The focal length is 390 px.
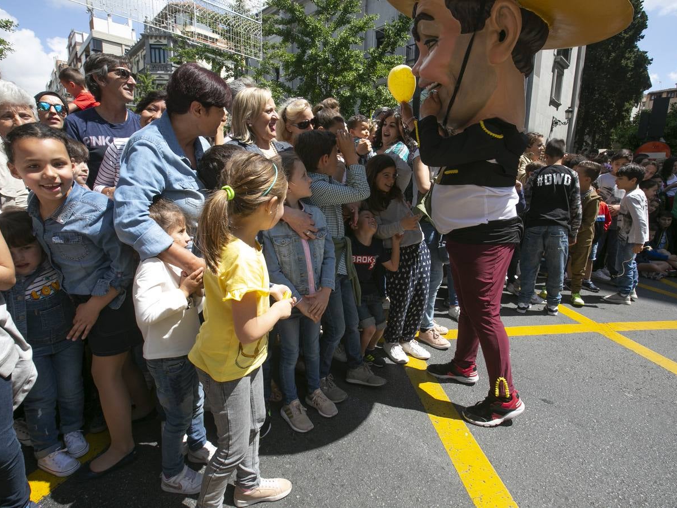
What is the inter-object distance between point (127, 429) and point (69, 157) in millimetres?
1388

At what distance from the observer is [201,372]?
162 cm

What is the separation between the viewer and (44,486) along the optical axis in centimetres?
189

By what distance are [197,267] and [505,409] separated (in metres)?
1.99

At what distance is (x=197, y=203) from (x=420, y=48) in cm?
170

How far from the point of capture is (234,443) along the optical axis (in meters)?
1.57

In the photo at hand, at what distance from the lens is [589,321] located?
13.9 ft

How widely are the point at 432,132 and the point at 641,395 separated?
241 cm

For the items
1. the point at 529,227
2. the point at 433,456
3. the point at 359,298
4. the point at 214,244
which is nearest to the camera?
the point at 214,244

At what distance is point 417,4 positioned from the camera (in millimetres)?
2411

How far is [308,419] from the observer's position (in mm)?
2348

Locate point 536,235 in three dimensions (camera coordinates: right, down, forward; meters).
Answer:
(2.21, -0.20, 4.27)

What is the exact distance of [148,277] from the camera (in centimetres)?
167

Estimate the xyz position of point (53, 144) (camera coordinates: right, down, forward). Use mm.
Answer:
(-1250, -481, 1705)

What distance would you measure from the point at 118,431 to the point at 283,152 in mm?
1726

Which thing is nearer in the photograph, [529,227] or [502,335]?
[502,335]

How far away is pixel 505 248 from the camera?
7.73ft

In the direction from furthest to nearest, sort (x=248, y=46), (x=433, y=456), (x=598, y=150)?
(x=598, y=150) → (x=248, y=46) → (x=433, y=456)

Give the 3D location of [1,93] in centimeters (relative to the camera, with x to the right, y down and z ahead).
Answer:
(-219, -104, 253)

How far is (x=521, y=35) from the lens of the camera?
227cm

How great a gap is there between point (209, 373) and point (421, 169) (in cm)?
227

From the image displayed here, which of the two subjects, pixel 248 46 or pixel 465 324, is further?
pixel 248 46

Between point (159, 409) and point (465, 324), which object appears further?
point (465, 324)
